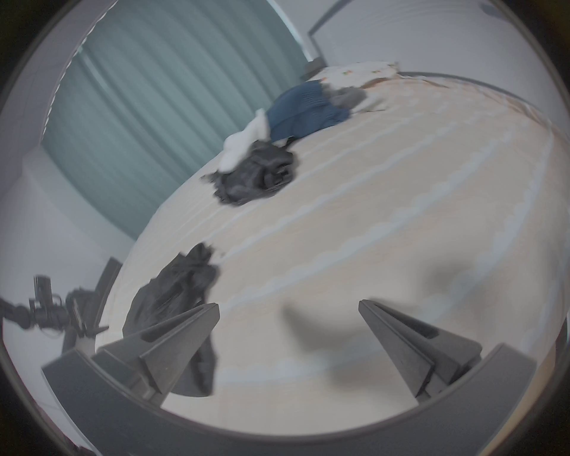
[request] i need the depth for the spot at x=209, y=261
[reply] ~23.3 centimeters
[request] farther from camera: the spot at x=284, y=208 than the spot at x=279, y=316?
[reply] yes
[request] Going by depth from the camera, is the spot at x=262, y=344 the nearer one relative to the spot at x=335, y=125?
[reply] yes
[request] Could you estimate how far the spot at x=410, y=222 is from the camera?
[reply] ~11.4 centimeters
